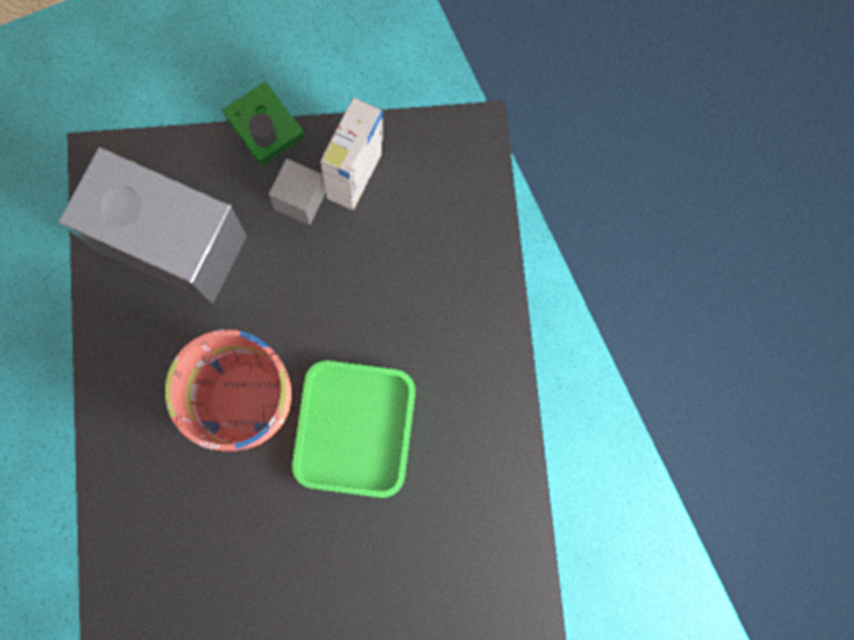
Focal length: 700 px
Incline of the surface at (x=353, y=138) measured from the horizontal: 1°
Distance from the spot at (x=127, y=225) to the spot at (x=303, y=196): 6 inches
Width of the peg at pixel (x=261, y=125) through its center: 1 inch
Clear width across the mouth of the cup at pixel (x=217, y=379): 3 inches
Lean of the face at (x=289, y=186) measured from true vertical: 90°
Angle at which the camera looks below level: 77°
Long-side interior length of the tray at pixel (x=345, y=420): 4 inches
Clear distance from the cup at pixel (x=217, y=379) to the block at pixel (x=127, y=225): 2 inches
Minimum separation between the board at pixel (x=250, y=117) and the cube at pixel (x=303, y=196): 1 inch
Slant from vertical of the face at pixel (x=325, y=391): 90°
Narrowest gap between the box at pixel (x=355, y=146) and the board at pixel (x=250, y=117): 2 inches
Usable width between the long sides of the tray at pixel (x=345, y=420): 4 inches
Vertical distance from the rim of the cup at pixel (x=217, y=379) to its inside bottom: 3 inches
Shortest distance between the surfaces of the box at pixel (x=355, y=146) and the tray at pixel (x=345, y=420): 6 inches
